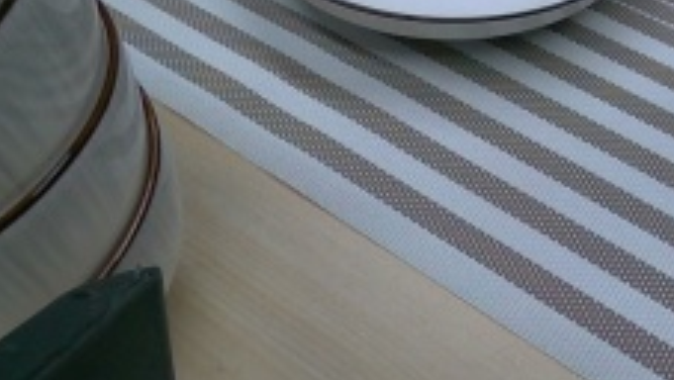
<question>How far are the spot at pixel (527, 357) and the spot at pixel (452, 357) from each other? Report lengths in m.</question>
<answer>about 0.023 metres</answer>
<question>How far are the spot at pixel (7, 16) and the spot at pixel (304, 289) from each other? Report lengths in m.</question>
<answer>about 0.127 metres</answer>
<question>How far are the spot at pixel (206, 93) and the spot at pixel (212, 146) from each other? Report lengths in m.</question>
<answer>about 0.028 metres</answer>
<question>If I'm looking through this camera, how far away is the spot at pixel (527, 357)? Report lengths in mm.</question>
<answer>about 193 millimetres</answer>
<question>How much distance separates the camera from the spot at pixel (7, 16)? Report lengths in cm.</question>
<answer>about 11.2 centimetres</answer>
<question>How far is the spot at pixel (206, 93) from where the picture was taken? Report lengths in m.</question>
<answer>about 0.271 metres</answer>
